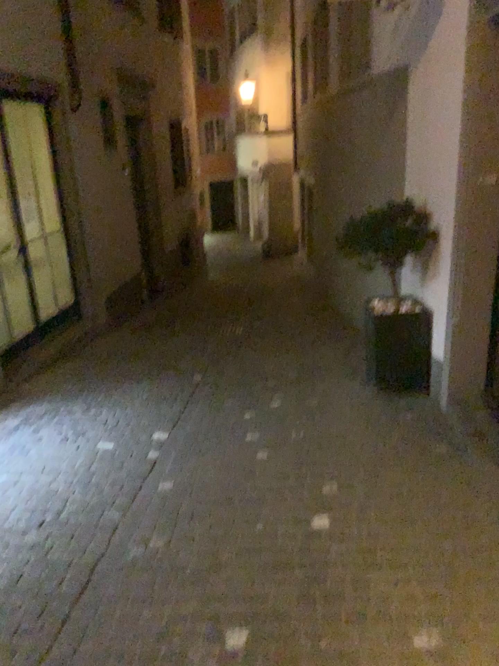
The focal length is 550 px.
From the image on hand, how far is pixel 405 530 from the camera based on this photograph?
8.91ft

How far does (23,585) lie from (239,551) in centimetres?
95

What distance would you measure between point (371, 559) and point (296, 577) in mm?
370

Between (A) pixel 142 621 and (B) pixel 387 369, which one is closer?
(A) pixel 142 621

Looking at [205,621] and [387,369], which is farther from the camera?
[387,369]

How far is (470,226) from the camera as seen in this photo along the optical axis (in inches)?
135

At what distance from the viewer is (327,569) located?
7.91ft

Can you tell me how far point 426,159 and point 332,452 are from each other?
2233 mm

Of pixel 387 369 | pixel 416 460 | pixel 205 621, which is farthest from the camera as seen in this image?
pixel 387 369

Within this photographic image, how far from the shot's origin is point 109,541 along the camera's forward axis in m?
2.75

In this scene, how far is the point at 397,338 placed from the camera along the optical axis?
14.1ft

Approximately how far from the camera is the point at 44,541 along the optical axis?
108 inches

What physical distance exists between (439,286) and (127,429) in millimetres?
2386

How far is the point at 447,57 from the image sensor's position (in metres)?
3.57

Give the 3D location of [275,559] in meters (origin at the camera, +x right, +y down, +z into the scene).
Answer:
(0.12, 1.06, 2.50)

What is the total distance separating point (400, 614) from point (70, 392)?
328 cm

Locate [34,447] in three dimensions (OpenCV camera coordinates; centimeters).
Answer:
(-143, 81, 369)

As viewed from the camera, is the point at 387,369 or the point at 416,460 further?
the point at 387,369

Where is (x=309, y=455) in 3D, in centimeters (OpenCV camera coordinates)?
(40, 85, 365)

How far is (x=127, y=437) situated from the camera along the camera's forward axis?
12.8 feet

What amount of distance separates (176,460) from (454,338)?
200 cm

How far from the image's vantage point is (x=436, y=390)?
3.85 meters

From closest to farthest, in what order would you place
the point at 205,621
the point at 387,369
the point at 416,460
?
the point at 205,621, the point at 416,460, the point at 387,369
